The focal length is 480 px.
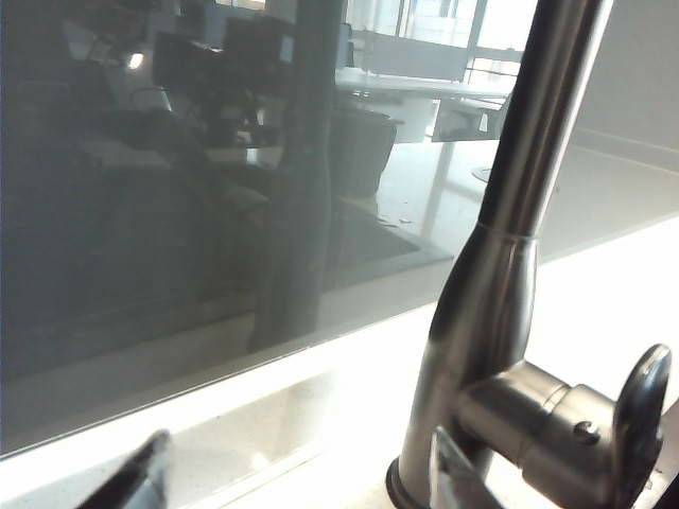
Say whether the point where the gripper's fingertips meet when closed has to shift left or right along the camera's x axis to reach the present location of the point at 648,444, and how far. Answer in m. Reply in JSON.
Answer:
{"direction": "right", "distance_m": 0.084}

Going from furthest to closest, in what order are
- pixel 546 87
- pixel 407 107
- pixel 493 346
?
1. pixel 407 107
2. pixel 493 346
3. pixel 546 87

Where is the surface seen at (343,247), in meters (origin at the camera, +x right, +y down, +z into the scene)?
(-0.003, -0.004, 0.240)

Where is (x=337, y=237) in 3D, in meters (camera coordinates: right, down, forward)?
(-0.005, -0.009, 0.234)

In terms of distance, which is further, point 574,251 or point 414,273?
point 574,251

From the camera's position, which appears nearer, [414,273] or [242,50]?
[242,50]

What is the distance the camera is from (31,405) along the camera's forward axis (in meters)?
0.167

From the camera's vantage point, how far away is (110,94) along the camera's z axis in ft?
0.479

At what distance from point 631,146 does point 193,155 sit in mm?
426

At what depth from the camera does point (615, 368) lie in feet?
1.218

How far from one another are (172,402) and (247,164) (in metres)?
0.102

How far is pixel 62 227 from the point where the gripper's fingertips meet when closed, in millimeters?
109

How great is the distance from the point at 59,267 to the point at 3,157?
3.8cm

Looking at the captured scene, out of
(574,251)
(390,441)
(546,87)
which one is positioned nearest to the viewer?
(546,87)

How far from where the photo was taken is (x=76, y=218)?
153 millimetres

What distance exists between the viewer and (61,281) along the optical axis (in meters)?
0.158

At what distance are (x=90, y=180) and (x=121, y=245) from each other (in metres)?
0.025

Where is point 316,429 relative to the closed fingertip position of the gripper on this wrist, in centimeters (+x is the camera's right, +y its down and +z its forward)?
(-0.7, 5.1, 15.2)

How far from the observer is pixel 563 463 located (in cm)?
16.2

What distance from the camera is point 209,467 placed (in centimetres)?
20.9

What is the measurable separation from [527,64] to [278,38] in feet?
0.285

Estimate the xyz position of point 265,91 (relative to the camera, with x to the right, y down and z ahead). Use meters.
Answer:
(-0.031, -0.061, 0.179)

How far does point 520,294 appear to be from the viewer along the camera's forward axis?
183 mm

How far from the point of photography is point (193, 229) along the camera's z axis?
182 mm

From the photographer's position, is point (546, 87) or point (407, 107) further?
point (407, 107)

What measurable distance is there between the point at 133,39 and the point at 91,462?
0.478 ft

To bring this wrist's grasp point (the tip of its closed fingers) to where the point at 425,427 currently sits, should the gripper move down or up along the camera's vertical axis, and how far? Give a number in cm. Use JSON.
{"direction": "down", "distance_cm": 3.7}
